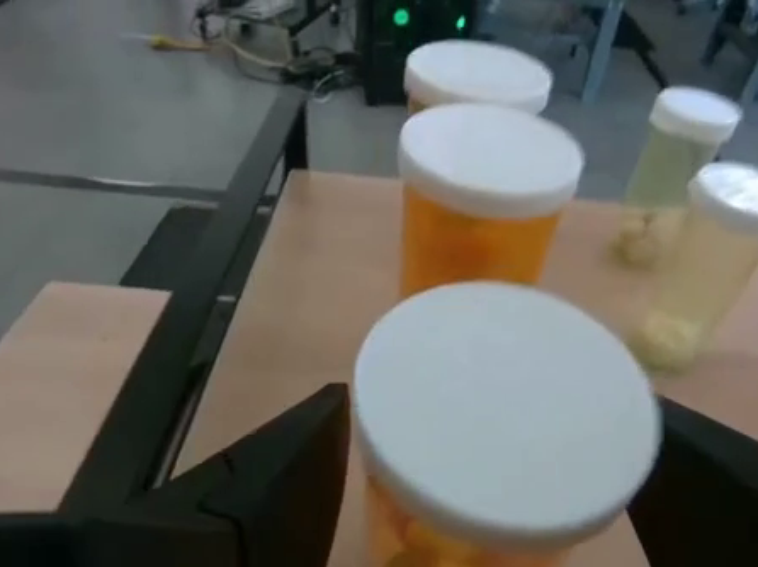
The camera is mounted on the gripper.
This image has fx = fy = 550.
1. If you average the pixel positions of the pale yellowish bottle at (746,204) and the yellowish medicine bottle at (459,70), is the result to the left or right of the pale yellowish bottle at (746,204)?
left
2. If you sort the pale yellowish bottle at (746,204) and the white cap at (509,421) by x ascending, which is at index 0, the pale yellowish bottle at (746,204) or the white cap at (509,421)?
the white cap
3. If this photo were rotated 180 degrees, would the white cap at (509,421) end up left of centre?
yes
